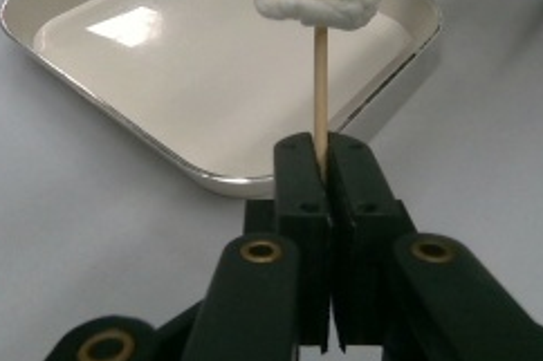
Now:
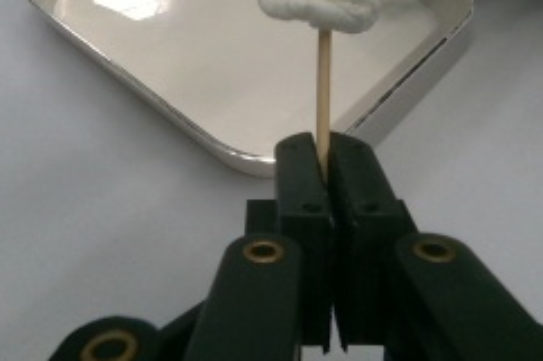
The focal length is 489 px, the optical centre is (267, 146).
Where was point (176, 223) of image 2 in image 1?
[154, 247]
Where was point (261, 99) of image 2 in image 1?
[237, 122]
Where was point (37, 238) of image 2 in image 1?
[16, 268]
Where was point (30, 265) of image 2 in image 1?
[10, 295]
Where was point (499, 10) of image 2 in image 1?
[470, 24]
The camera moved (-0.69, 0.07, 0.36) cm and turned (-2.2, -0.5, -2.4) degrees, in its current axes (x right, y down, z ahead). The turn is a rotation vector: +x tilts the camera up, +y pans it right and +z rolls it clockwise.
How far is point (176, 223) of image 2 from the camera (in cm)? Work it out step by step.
Match in image 1: (154, 247)
Lens distortion: small
Corrected for the turn = (154, 247) rotated by (2.2, 0.5, 2.4) degrees = (156, 223)
Shift in x = 156 - 176 = -20 px
Pixels from centre = 156 - 267 = -111 px
Depth = (focal length * move right - pixels from centre * move ahead) / shift = (489 * (-0.69) - (-111) * 0.36) / (-20) = (-337.41 - (-39.96)) / (-20) = -297.45 / (-20) = 14.9 cm
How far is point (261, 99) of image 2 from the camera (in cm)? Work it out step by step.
Match in image 1: (237, 122)
Lens distortion: small
Corrected for the turn = (237, 122) rotated by (2.2, 0.5, 2.4) degrees = (243, 102)
Shift in x = 243 - 261 = -18 px
Pixels from centre = 243 - 267 = -24 px
Depth = (focal length * move right - pixels from centre * move ahead) / shift = (489 * (-0.69) - (-24) * 0.36) / (-18) = (-337.41 - (-8.64)) / (-18) = -328.77 / (-18) = 18.3 cm
